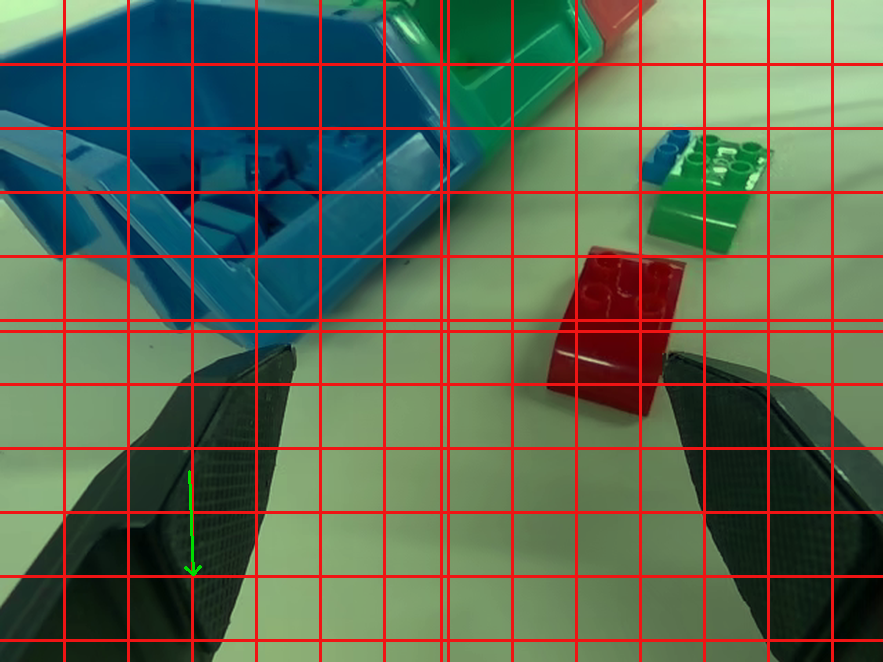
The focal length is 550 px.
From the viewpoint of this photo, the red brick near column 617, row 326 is 16.6 cm away.
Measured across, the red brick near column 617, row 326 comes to 3.1 cm.
